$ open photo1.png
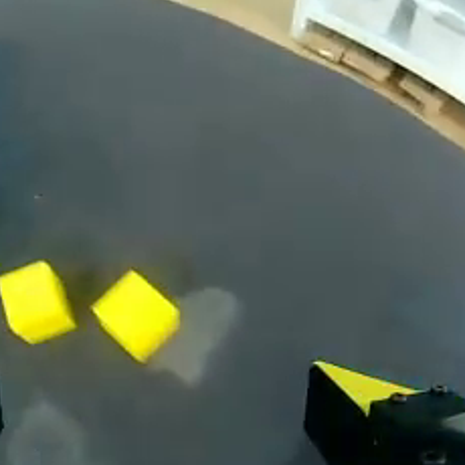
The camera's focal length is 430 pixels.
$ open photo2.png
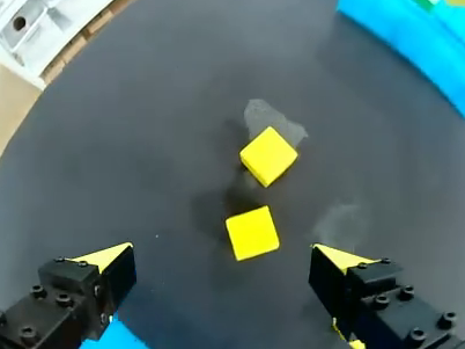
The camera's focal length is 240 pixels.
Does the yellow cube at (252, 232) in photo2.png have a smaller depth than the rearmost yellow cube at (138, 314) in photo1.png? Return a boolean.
True
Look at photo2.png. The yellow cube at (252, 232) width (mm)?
Roughly 32 millimetres.
